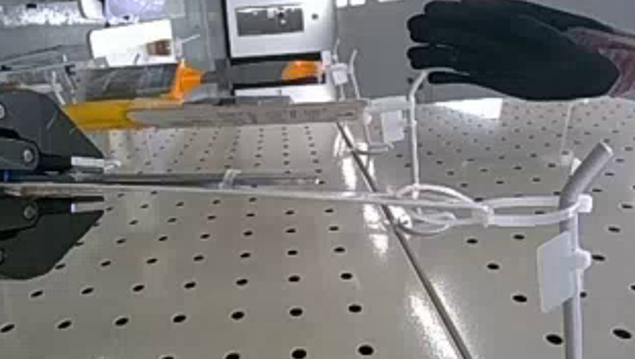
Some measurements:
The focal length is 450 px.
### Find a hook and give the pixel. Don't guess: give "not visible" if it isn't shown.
(572, 337)

